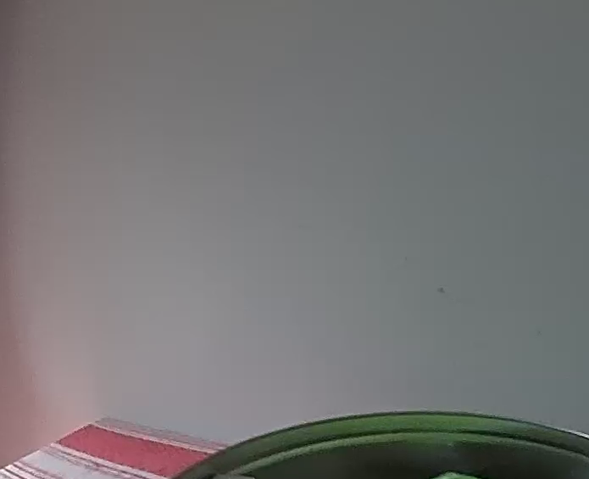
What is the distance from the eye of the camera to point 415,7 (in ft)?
1.129

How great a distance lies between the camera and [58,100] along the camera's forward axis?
52.4cm

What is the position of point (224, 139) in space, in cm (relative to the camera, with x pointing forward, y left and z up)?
(42.4, 5.9, 8.4)

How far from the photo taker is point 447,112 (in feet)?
1.112

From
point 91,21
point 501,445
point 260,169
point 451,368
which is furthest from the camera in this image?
point 91,21

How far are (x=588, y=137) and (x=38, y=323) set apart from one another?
1.891 ft

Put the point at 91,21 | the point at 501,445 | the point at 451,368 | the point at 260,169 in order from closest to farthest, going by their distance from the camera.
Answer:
the point at 501,445, the point at 451,368, the point at 260,169, the point at 91,21

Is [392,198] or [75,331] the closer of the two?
[392,198]

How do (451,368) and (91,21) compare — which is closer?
(451,368)

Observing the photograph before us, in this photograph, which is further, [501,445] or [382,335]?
[382,335]

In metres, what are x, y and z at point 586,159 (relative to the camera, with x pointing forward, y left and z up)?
(0.297, -0.182, 0.061)

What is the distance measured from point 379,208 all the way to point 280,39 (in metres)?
0.159

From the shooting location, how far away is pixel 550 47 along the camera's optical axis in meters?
0.303

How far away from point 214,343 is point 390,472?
0.204m

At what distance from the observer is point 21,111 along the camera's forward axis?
561 mm

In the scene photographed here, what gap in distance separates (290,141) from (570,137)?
201 mm

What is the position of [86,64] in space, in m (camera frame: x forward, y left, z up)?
(0.503, 0.221, 0.194)

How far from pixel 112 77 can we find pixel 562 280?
0.438m

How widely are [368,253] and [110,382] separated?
31.2 centimetres

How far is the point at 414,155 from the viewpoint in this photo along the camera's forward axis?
1.153 ft

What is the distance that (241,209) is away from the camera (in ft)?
1.375

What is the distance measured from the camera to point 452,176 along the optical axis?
34.0 centimetres

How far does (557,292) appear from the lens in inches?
12.19
